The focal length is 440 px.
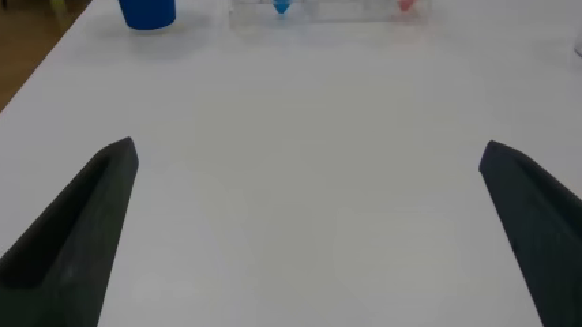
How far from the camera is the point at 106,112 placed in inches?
15.26

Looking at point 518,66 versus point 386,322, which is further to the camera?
point 518,66

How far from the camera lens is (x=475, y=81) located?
43.3 cm

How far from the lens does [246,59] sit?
46.1 centimetres

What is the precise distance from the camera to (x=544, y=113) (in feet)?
1.285

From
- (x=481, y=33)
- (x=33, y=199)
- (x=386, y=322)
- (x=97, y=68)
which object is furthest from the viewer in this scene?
(x=481, y=33)

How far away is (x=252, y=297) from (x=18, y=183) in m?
0.203

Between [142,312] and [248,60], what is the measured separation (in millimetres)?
291

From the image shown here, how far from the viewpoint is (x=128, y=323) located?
0.237 meters

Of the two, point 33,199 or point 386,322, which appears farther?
point 33,199

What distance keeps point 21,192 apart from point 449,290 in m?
0.298

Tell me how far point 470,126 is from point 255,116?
0.183m

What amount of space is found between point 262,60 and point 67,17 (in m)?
2.143

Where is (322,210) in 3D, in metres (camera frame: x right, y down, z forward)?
(0.021, 0.032, 0.302)

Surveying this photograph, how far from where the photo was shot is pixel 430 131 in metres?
0.371

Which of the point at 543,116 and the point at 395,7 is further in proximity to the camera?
the point at 395,7

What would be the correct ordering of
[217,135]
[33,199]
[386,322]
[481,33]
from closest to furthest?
[386,322] → [33,199] → [217,135] → [481,33]

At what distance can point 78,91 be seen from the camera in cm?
41.3

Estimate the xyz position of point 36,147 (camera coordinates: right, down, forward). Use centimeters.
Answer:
(-20.8, -1.3, 35.0)

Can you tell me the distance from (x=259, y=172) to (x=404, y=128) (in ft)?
0.427

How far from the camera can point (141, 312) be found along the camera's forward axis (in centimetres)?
24.2

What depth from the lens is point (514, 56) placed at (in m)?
0.470

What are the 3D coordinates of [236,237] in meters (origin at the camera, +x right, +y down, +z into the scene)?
(-0.035, 0.048, 0.283)
